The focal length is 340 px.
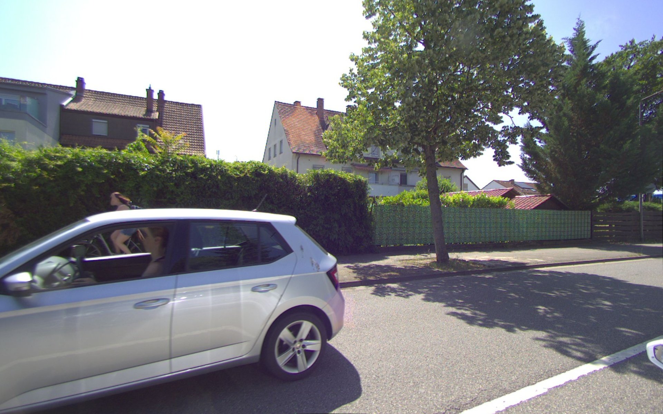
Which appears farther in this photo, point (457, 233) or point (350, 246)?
point (457, 233)

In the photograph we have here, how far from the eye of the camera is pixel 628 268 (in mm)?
9679

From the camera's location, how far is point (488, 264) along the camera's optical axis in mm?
9669

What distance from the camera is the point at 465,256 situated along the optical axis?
11.5 meters

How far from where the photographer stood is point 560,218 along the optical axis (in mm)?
17273

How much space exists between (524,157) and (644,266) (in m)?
9.02

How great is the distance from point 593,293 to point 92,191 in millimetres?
10858

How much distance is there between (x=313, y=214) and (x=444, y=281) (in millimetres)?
4451

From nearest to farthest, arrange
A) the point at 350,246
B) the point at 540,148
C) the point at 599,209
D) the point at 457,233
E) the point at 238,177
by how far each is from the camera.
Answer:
the point at 350,246 → the point at 238,177 → the point at 457,233 → the point at 540,148 → the point at 599,209

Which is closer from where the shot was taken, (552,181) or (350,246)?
(350,246)

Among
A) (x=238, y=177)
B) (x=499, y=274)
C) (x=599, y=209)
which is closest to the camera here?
(x=499, y=274)

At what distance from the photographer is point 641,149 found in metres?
16.1

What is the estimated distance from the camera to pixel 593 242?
1774 cm

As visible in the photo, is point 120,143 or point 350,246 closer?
point 350,246

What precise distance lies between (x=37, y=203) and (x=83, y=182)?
0.95 metres

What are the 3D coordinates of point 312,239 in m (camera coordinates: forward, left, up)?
(4.21, 0.27, -0.36)

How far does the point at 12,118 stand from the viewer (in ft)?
61.2

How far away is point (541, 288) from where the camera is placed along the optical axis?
7.12 metres

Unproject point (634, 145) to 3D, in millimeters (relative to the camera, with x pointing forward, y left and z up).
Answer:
(15284, -13493, 2754)

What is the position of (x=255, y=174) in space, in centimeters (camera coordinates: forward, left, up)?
(964, 225, 96)

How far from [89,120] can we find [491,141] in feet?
93.6

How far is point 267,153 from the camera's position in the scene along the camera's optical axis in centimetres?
3747

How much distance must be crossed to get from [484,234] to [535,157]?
6191 mm
